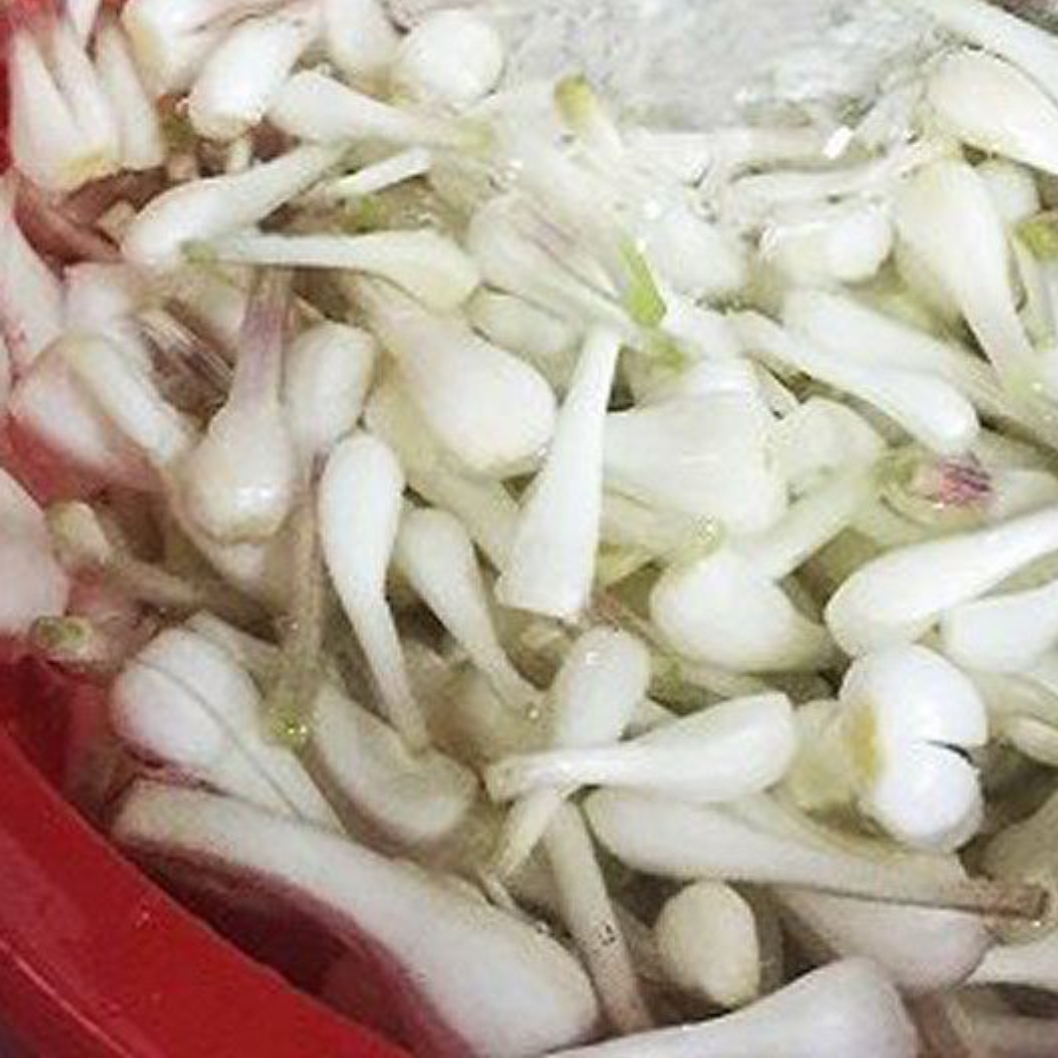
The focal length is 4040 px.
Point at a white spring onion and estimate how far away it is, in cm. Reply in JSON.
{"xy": [783, 858], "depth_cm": 45.8}
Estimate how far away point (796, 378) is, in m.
0.50
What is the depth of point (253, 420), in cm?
48.0
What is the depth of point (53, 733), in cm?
48.3
